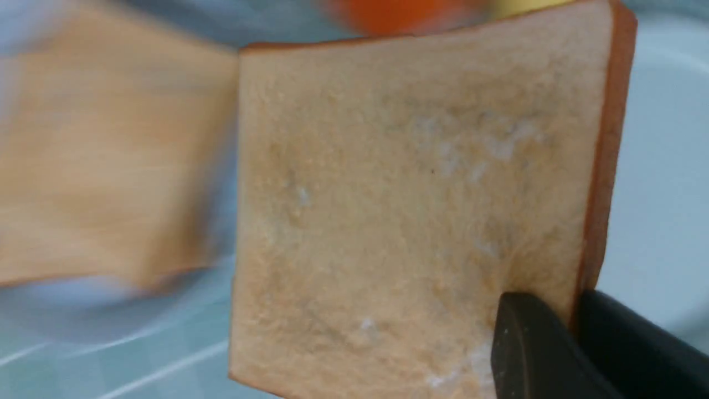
**Question:** How far is the surface at (x=659, y=57) from the surface at (x=657, y=114)? [inches] Reply in plain English.
**Answer:** The distance is about 1.2 inches.

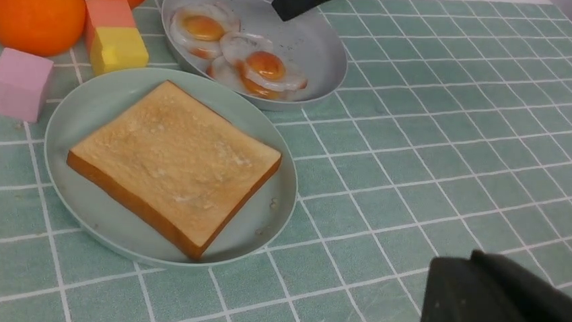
**Question:** How far is the surface at (x=253, y=135) from the surface at (x=197, y=182)? [inches] Reply in plain English.
**Answer:** The distance is about 4.2 inches.

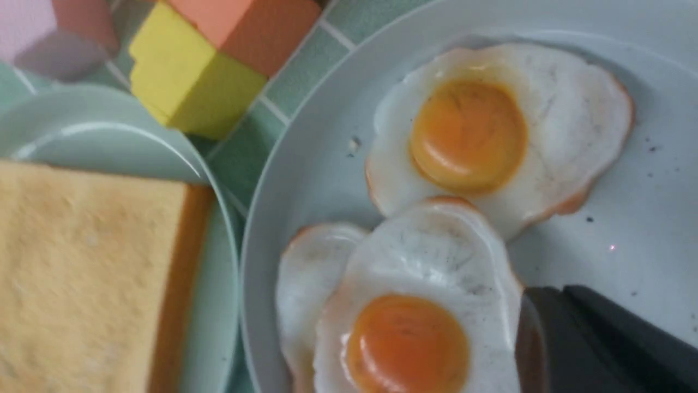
**Question:** How far is the surface at (x=29, y=51) from the surface at (x=296, y=371)? [inches] Reply in plain English.
**Answer:** The distance is about 6.9 inches.

